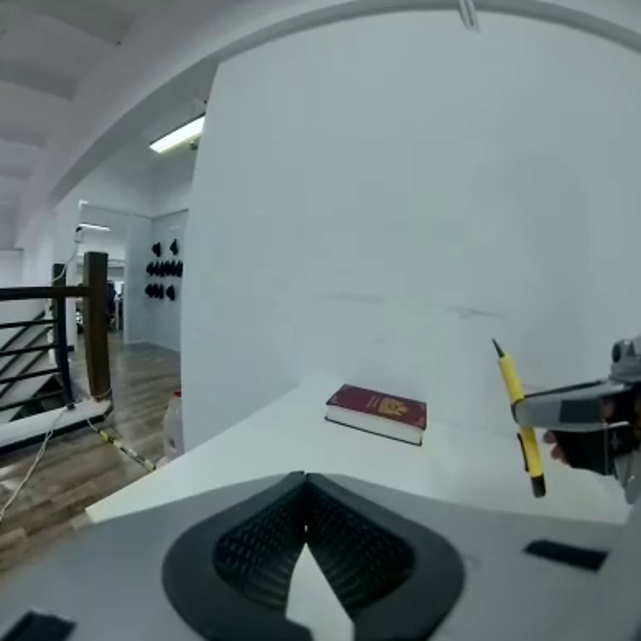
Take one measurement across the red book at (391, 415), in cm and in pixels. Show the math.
Actual size: about 22.0 cm
Edges: (329, 400), (425, 424)
Size in pixels = sqrt((425 - 329)^2 + (424 - 400)^2) = 99 px
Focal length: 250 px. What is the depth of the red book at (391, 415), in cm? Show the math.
Depth = focal length * actual size / size in pixels = 250 * 22.0 / 99 = 55.6 cm
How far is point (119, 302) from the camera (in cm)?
506.5
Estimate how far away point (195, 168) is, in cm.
85.0
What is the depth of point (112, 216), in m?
3.527
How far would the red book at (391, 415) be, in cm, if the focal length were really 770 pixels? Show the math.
Depth = focal length * actual size / size in pixels = 770 * 22.0 / 99 = 171.1 cm
